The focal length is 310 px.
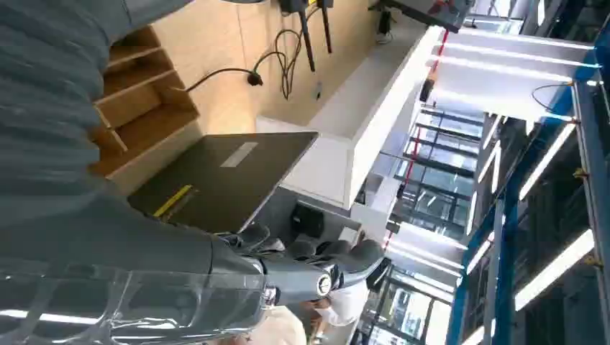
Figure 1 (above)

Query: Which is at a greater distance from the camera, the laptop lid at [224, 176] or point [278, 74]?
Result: point [278, 74]
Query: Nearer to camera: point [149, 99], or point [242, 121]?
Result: point [149, 99]
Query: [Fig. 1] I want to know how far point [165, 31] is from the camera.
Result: 43.2 cm
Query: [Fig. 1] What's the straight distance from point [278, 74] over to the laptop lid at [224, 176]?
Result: 40.6 cm
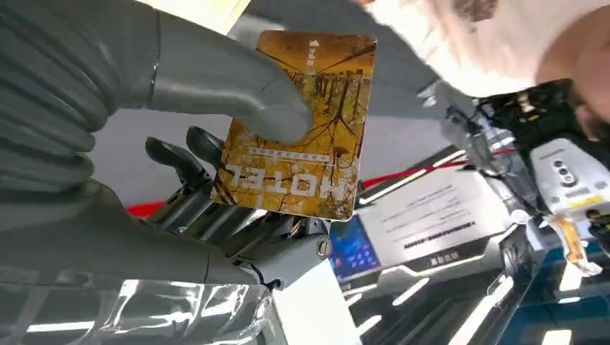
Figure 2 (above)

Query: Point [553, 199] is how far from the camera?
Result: 127.9 cm
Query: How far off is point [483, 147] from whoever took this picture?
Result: 152.9 cm
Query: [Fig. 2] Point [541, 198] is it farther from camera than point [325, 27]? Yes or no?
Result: no
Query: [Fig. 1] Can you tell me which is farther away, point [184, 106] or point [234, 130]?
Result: point [234, 130]
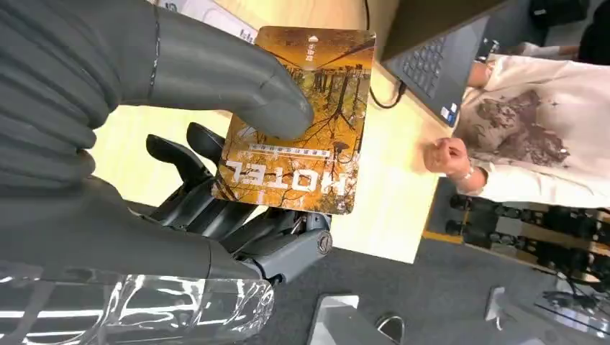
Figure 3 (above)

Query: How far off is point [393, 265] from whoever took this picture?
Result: 192.1 cm
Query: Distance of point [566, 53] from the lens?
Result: 175.7 cm
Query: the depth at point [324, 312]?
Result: 153.3 cm
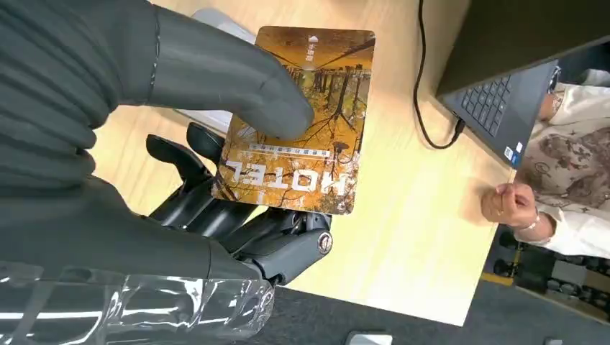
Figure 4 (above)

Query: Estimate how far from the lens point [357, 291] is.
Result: 41.3 cm
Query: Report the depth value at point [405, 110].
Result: 40.6 cm
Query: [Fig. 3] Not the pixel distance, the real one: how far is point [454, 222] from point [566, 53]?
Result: 123.9 cm
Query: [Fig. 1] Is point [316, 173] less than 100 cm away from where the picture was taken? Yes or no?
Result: yes
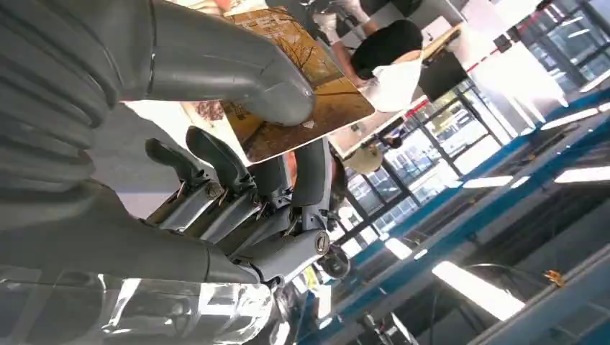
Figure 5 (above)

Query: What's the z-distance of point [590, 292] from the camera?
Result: 176.9 cm
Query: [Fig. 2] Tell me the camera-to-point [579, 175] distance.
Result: 120.4 cm
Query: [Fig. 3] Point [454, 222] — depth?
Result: 230.1 cm
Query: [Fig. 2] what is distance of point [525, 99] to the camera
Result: 138.3 cm
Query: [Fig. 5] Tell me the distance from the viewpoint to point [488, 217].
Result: 310.5 cm
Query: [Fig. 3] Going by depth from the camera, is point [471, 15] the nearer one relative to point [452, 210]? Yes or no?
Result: yes
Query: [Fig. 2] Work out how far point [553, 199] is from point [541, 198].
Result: 7.9 cm
